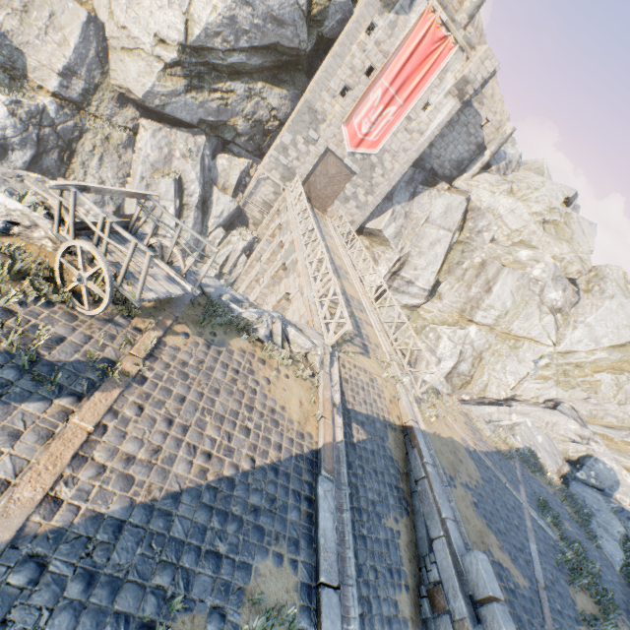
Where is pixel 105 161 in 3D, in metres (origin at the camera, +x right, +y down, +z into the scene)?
(-13.01, -9.52, 19.59)

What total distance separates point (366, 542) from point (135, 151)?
24.4m

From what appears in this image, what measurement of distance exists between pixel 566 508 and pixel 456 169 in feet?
84.2

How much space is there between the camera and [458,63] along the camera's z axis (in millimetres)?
20875

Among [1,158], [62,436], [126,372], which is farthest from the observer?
[1,158]

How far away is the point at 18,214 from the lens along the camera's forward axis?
5.39 metres

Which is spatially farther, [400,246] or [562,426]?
[400,246]

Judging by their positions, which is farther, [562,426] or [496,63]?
[496,63]

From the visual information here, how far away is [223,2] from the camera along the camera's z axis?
17.4 metres

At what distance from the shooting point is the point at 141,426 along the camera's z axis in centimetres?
459

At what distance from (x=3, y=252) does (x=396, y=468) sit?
9.64 meters

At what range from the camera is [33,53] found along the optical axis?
17.0 meters

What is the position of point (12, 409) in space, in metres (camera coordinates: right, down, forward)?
(-3.63, 1.13, 3.78)

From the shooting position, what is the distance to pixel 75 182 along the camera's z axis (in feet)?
15.9

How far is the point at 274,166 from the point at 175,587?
79.1ft

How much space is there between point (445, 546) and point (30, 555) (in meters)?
7.45

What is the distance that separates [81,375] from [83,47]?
23.1 m

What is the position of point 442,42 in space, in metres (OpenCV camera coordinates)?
(8.10, -17.29, 20.02)

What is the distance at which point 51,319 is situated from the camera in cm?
488

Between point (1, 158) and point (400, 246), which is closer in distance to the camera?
point (1, 158)

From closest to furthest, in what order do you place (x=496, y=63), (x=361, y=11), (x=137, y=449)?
(x=137, y=449) < (x=361, y=11) < (x=496, y=63)

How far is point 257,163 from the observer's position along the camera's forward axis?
81.2 feet

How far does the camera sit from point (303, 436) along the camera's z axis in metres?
6.56
